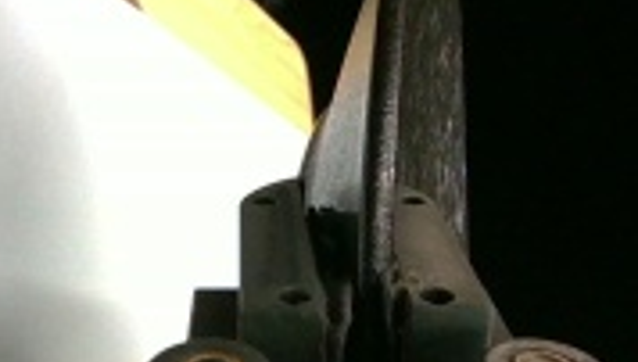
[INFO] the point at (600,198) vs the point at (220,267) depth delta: 30 in
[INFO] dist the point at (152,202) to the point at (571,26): 40 in
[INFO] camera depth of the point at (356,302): 4 in
